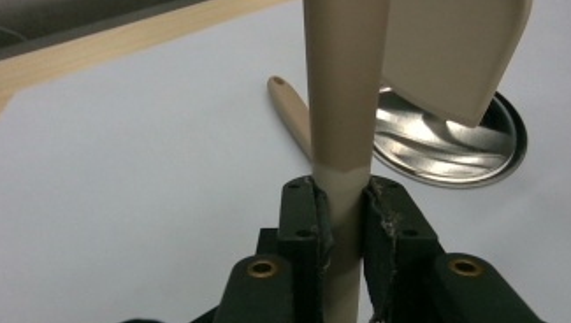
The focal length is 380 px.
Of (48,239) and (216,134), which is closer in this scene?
(48,239)

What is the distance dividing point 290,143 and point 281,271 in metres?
0.246

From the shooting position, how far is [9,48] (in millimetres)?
1560

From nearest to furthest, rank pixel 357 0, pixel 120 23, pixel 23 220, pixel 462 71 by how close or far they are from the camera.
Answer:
pixel 357 0 < pixel 462 71 < pixel 23 220 < pixel 120 23

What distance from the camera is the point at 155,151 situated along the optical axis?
31.1 centimetres

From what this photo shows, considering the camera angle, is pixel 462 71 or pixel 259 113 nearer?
pixel 462 71

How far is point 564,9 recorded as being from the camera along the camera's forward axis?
0.453 m

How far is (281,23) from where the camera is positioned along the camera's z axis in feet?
1.422

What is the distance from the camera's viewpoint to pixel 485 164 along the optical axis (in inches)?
11.43

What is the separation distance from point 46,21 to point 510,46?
194.2cm

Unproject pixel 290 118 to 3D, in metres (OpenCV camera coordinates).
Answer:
(0.005, -0.034, 0.310)

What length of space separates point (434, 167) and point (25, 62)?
417 millimetres

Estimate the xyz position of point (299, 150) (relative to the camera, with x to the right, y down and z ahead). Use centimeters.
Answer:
(1.2, -0.9, 30.8)

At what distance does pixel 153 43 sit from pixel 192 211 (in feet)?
0.807

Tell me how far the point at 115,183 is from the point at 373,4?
263mm

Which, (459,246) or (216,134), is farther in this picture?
(216,134)

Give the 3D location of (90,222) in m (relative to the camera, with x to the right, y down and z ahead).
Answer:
(-0.134, 0.042, 0.268)

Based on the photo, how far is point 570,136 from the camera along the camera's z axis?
0.316m

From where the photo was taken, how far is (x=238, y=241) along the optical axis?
10.08 inches

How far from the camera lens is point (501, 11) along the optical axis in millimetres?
175

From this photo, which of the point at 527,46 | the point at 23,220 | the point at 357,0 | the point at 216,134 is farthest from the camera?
the point at 527,46

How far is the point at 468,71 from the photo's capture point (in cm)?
17.9
